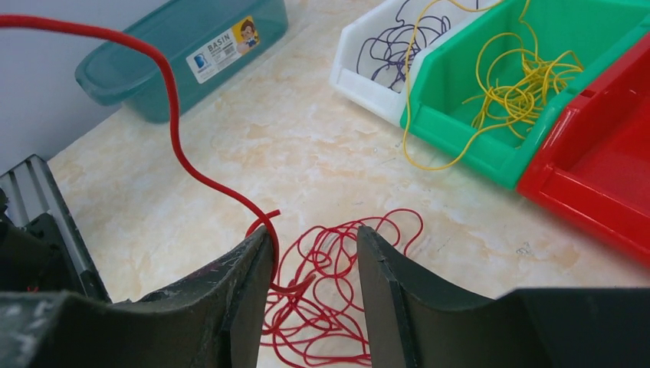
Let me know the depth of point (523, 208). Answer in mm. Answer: That's 266 mm.
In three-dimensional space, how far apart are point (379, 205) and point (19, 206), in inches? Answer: It comes to 21.4 in.
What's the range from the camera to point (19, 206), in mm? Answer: 493 mm or so.
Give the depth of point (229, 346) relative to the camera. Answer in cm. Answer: Maybe 7.8 cm.
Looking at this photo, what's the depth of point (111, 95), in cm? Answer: That's 43.9 cm.
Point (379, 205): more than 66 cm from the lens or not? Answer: No.
